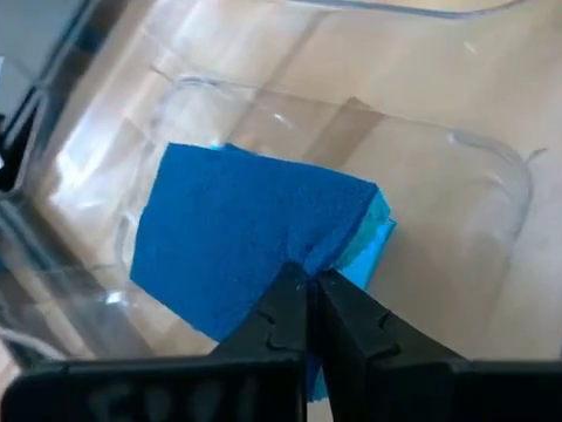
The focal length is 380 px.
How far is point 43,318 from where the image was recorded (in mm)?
282

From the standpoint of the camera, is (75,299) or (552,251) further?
(75,299)

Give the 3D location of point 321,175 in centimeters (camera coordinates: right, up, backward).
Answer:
(1.4, 1.2, -13.3)

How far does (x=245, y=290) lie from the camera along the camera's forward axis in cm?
13.5

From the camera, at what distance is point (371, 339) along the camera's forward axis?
6.4cm

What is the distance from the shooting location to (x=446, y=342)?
0.644ft

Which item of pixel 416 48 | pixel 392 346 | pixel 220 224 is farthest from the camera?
pixel 416 48

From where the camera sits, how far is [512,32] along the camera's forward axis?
0.662 ft

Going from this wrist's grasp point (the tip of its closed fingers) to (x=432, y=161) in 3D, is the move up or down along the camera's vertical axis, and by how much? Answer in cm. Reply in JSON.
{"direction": "up", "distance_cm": 4.8}

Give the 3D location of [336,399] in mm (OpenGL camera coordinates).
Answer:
(12, -39, -78)

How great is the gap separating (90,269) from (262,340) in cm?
25.7

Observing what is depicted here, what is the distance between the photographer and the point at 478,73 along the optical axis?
20.5cm

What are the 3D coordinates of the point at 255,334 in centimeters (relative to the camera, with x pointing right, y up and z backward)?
(-0.4, -2.1, -6.5)

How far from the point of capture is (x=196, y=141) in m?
0.26

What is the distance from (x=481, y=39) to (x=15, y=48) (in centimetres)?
35.9

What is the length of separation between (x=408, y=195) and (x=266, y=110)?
0.10 m

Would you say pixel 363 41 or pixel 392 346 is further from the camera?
pixel 363 41

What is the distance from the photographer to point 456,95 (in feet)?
0.68

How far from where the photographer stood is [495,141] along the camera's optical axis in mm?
199

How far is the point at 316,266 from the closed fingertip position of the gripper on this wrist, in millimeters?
7

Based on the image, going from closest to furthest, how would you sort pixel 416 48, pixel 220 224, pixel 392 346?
pixel 392 346, pixel 220 224, pixel 416 48

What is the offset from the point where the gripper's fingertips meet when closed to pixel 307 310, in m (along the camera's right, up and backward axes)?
(-0.004, 0.000, 0.031)

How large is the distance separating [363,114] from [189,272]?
0.457 feet

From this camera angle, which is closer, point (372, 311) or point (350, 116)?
point (372, 311)

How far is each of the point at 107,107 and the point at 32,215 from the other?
10.4cm

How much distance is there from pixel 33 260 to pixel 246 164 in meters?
0.21

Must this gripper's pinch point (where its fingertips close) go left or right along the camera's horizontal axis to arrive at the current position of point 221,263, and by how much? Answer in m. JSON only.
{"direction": "left", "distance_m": 0.032}
